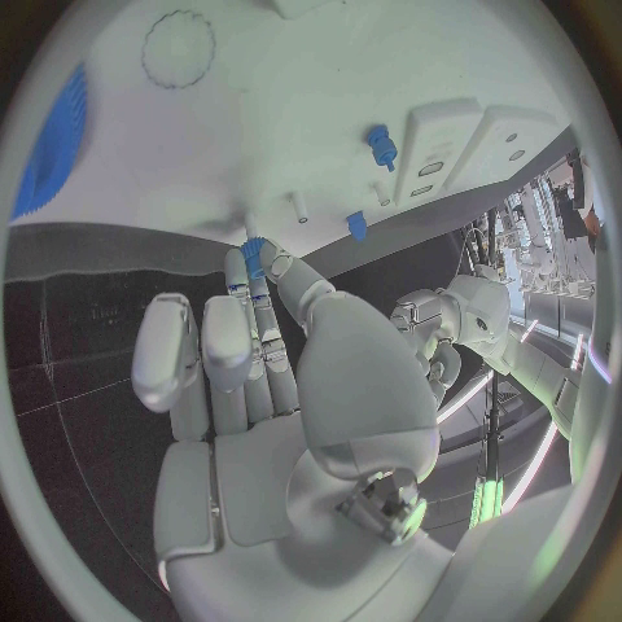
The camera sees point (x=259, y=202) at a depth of 5 inches.
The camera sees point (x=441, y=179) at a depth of 5 inches.
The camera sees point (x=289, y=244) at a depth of 9 inches.
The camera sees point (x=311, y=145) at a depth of 3 inches.
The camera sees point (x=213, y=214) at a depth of 4 inches.
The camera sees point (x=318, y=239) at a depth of 9 inches.
